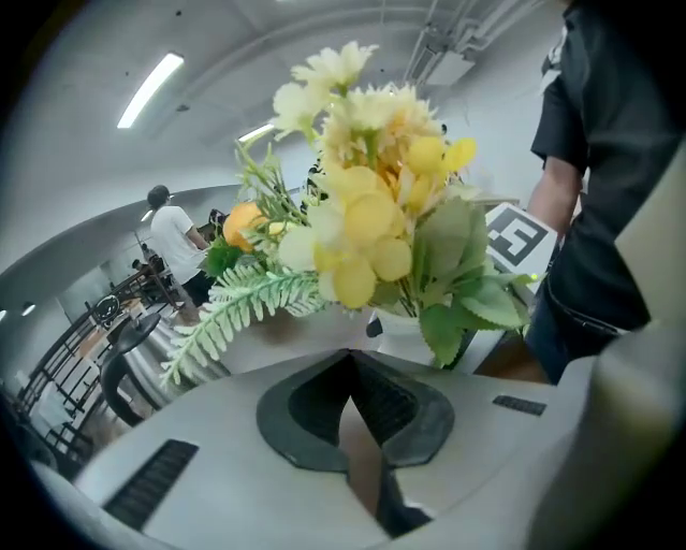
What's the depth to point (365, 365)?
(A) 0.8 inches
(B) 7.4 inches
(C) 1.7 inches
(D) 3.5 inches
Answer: D
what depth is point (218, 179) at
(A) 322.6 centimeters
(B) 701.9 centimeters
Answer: A
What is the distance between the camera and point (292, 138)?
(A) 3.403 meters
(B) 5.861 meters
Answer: A
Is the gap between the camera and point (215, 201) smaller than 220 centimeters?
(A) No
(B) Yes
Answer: A
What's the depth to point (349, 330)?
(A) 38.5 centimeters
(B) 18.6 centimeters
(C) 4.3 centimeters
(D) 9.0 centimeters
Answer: A
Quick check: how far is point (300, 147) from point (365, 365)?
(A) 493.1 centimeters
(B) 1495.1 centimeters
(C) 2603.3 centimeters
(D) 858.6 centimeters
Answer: A
